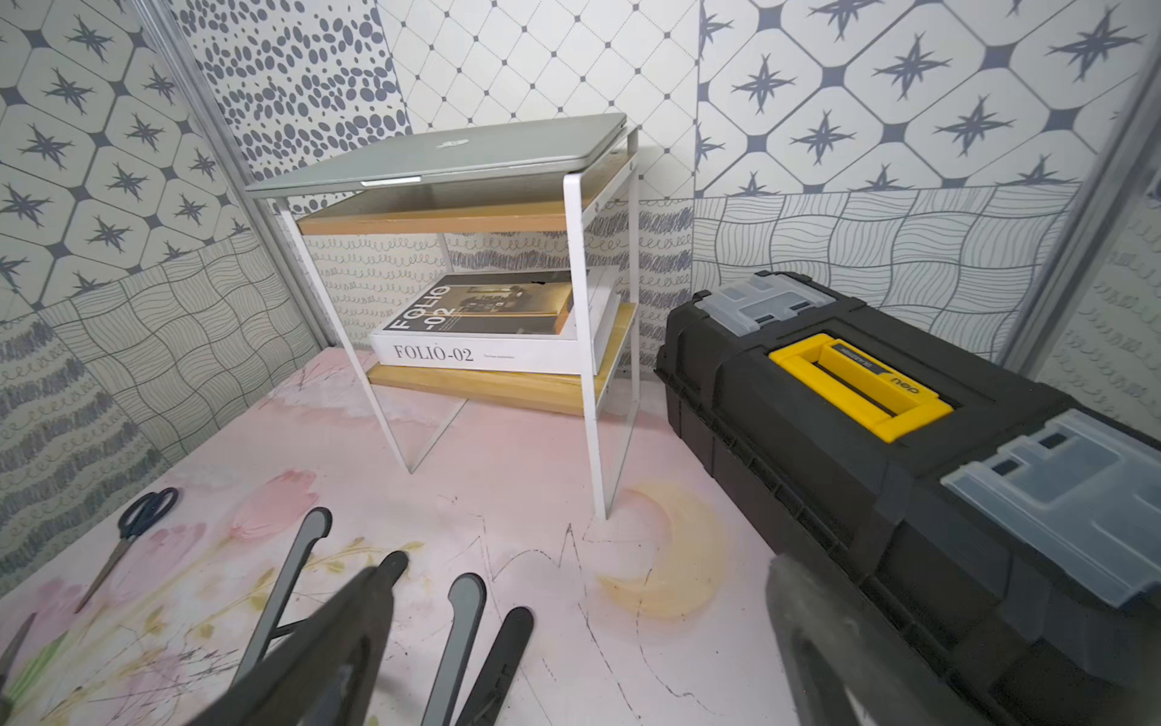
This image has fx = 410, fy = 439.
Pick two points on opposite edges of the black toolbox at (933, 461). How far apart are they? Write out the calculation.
Actual span ≈ 20.8 cm
Opposite edges: (842, 580), (1005, 370)
Span in pixels = √((1005 - 842)² + (580 - 370)²) = 266 px
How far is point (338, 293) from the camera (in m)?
0.88
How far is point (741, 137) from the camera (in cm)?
48.9
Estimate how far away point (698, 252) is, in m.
0.57
